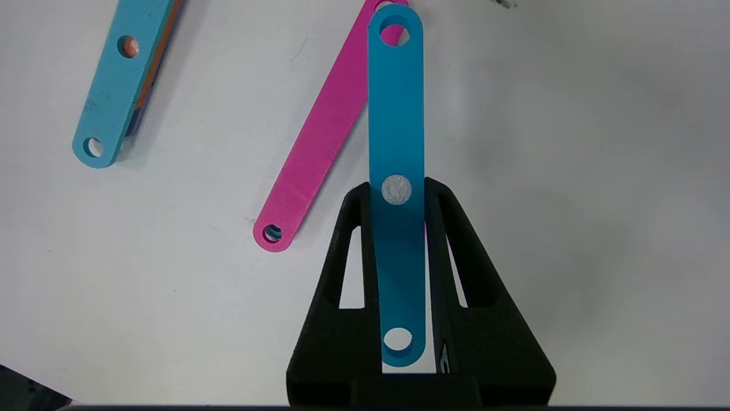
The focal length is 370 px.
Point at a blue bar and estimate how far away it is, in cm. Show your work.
Pixel: (396, 103)
Edge pixels: (370, 185), (424, 184)
Span in the image = √((424 − 370)² + (185 − 184)²) = 54 px
Physical span ≈ 1.8 cm
Depth = focal length × physical span / span in the image = 370 × 1.8 / 54 = 12.3 cm
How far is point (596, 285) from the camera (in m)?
0.191
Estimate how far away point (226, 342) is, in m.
0.209
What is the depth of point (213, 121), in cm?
17.9
